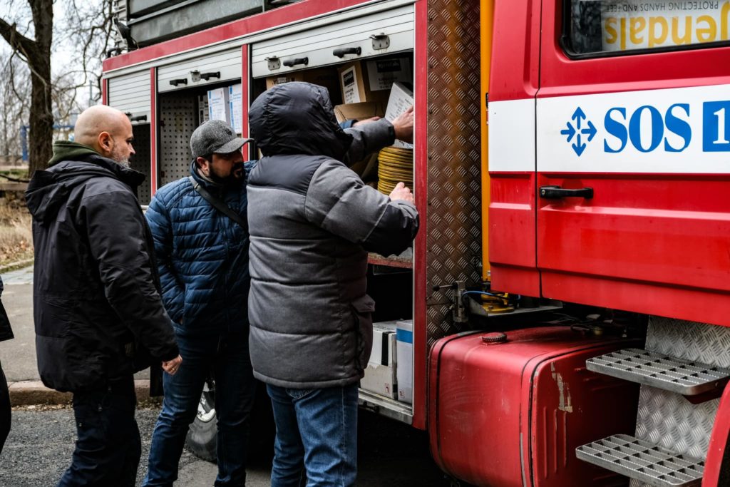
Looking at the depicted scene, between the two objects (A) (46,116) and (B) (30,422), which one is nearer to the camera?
(B) (30,422)

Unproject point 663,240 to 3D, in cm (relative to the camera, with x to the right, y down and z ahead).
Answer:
(88, -1, 247)

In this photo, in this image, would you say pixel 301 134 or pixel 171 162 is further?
pixel 171 162

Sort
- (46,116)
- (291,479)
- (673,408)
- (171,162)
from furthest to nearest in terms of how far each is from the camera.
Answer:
(46,116)
(171,162)
(291,479)
(673,408)

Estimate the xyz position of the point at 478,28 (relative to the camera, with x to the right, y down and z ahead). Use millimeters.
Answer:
(439, -829, 3223)

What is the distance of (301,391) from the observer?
2.78 metres

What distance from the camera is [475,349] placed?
9.72 feet

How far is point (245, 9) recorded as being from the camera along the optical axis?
4.29 m

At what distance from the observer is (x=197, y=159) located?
140 inches

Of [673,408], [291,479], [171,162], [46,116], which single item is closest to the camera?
[673,408]

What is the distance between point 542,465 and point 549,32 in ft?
4.63

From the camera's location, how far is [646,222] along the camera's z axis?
250 centimetres

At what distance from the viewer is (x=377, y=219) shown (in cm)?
260

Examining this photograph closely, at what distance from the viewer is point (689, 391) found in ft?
7.62

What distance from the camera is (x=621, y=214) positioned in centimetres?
256

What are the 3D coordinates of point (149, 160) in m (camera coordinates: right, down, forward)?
(-1.53, -0.59, 5.91)

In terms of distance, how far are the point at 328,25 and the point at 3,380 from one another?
193 cm

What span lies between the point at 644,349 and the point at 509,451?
580 mm

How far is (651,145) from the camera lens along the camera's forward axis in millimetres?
2467

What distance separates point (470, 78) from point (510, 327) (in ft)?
3.24

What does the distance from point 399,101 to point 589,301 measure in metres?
1.19

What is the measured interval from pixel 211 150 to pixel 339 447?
1.40 meters

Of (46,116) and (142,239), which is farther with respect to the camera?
(46,116)
